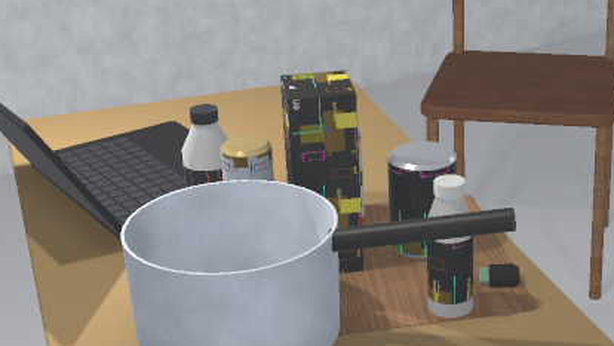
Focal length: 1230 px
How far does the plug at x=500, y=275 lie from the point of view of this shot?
4.1 ft
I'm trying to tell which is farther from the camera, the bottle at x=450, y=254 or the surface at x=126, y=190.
the surface at x=126, y=190
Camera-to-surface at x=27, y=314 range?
9.6 ft
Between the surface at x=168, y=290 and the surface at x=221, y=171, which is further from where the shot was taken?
the surface at x=221, y=171
